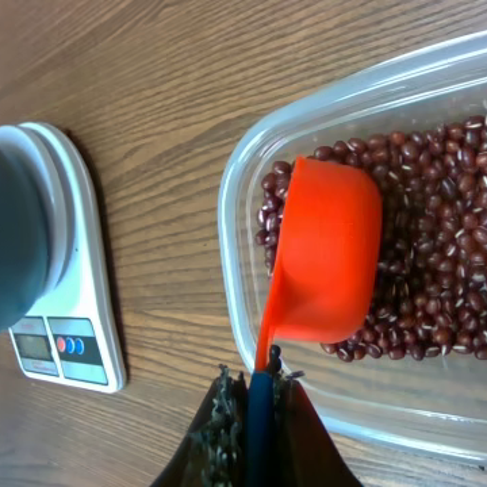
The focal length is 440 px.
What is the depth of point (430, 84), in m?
0.13
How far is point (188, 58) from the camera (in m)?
0.27
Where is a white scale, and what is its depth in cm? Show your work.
Location: (62, 337)
Edge pixels: (28, 121), (73, 386)
Span in the image = √((73 - 28)² + (386 - 121)²) = 269 px
Physical span ≈ 21.7 cm
Depth = focal length · physical span / span in the image = 440 · 21.7 / 269 = 35.5 cm
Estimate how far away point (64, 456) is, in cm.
41.7
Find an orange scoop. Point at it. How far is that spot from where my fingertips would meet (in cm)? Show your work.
Where the fingertips would meet: at (270, 402), depth ≈ 9.5 cm
Orange scoop: at (323, 271), depth ≈ 13.3 cm
Forward = object depth - fingertip depth = 13.3 - 9.5 = 3.8 cm
Right of the fingertips ≈ 1.6 cm
Down from the fingertips ≈ -2.6 cm
Distance = √(forward² + right² + down²) = √(3.8² + 1.6² + (-2.6)²) = 4.9 cm
